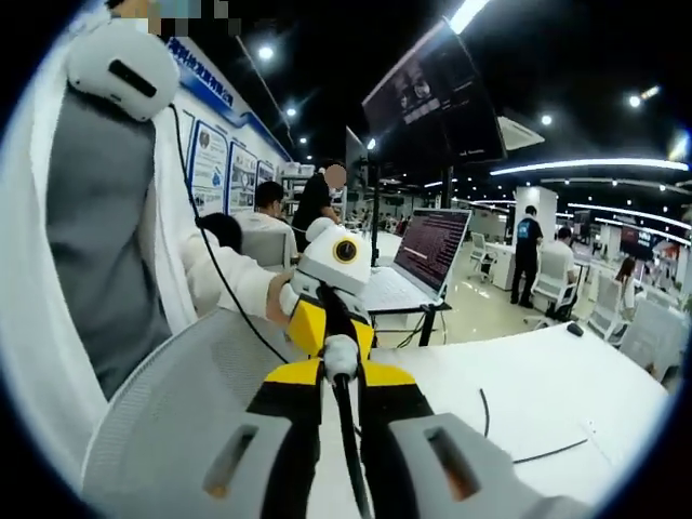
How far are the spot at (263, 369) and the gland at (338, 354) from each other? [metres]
0.25
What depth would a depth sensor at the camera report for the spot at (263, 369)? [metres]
0.30
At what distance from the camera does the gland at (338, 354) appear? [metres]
0.12
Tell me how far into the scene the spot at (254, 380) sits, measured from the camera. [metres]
0.28
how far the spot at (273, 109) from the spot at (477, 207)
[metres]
5.03
